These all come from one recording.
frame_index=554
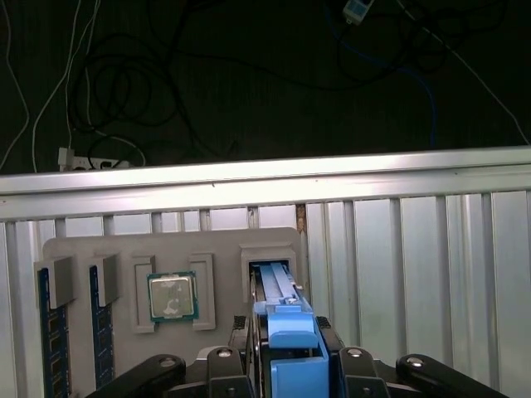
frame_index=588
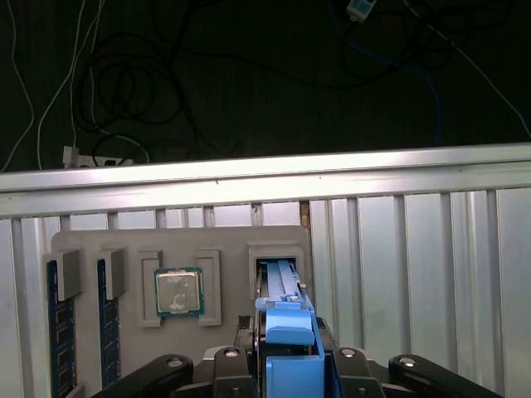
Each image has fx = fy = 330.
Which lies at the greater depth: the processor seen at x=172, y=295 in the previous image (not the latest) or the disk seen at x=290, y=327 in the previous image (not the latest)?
The processor.
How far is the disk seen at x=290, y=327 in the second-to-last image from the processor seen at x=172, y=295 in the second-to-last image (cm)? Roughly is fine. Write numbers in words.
Sixteen centimetres.
